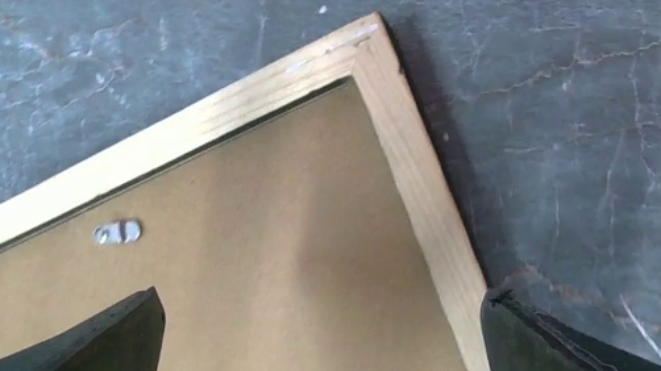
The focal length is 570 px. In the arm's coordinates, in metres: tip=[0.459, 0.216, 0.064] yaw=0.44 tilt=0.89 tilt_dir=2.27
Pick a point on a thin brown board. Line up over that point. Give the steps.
Thin brown board: pixel (20, 301)
Where the gripper would land: (368, 280)
Error right in the image ~ -0.154 m
Error up in the image ~ -0.014 m
Image right, in the arm's axes = (cos(yaw), sin(yaw)) = (cos(0.44), sin(0.44)) = (0.905, 0.426)
Image up, in the arm's axes = (-sin(yaw), cos(yaw)) = (-0.426, 0.905)
Move = error right * image right + error up * image up = -0.154 * (0.905, 0.426) + (-0.014) * (-0.426, 0.905) = (-0.133, -0.078) m
Goal = tip + move = (0.459, 0.216) + (-0.133, -0.078) = (0.326, 0.138) m
Distance to move = sqrt((-0.133)**2 + (-0.078)**2) = 0.154 m
Lined up to begin with (within 0.02 m)? 0.154 >= 0.02, so no
